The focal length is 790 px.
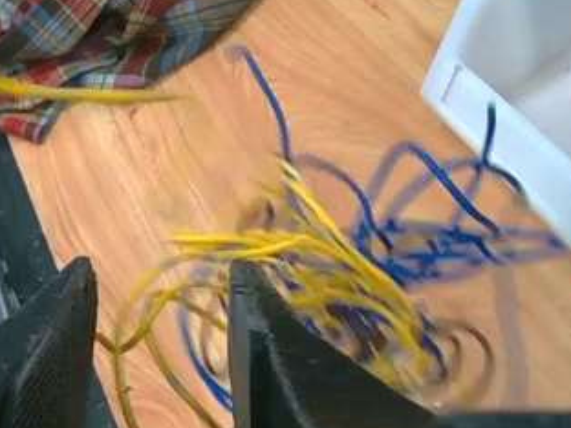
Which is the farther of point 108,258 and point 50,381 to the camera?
point 108,258

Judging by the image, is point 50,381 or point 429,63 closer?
point 50,381

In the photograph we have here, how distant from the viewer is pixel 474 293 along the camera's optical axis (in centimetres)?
37.8

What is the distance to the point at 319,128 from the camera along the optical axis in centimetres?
45.6

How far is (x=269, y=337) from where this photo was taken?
102 mm

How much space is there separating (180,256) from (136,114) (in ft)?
0.402

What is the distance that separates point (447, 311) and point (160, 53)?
0.864 ft

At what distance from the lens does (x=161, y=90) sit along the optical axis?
51.6 cm

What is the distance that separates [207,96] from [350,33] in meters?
0.097

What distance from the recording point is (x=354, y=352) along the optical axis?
1.222 ft

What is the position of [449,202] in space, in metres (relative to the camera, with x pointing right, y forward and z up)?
(0.081, 0.405, 0.006)

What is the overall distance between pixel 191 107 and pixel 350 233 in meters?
0.149

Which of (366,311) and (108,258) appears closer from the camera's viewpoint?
(366,311)

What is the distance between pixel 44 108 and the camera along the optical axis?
1.754 feet

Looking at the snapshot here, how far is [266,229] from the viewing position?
43.3cm

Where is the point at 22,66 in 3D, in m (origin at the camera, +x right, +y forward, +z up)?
(-0.186, 0.536, 0.104)

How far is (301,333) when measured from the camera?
107mm
